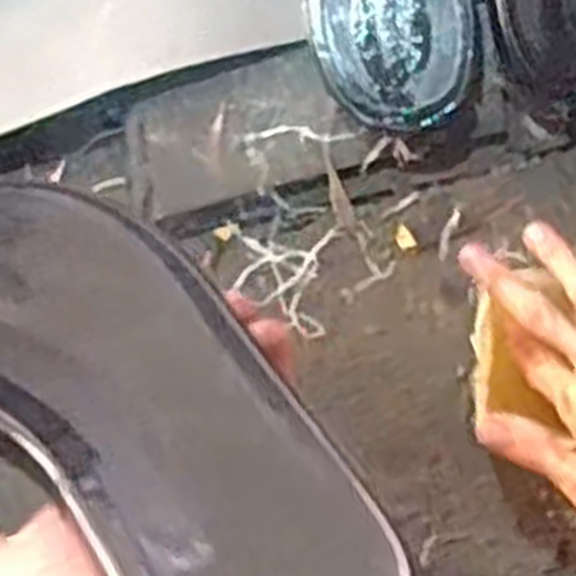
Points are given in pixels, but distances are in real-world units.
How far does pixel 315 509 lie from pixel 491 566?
1.182 feet

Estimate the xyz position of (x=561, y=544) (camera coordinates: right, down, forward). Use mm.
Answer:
(163, 152, 631)

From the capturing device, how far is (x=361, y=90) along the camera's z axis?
623mm

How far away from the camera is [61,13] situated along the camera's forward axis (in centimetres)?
67.6

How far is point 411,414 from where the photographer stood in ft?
2.124

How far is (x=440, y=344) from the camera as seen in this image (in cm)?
64.5

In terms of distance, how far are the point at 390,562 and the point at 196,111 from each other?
0.417m

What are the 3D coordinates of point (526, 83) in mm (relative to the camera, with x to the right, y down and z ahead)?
(146, -125, 626)

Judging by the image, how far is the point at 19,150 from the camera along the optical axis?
693 millimetres

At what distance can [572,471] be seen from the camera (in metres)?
0.525

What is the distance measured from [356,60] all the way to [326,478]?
1.187 feet

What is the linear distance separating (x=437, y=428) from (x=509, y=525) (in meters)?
0.071

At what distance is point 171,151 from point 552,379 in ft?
0.889

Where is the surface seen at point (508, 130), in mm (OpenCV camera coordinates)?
(138, -98, 643)

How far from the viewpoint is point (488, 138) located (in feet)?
2.103

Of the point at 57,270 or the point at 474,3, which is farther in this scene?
the point at 474,3

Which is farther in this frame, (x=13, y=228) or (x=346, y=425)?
(x=346, y=425)

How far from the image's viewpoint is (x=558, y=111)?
0.638m

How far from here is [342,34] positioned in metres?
0.623

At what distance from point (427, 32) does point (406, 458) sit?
25.9 centimetres
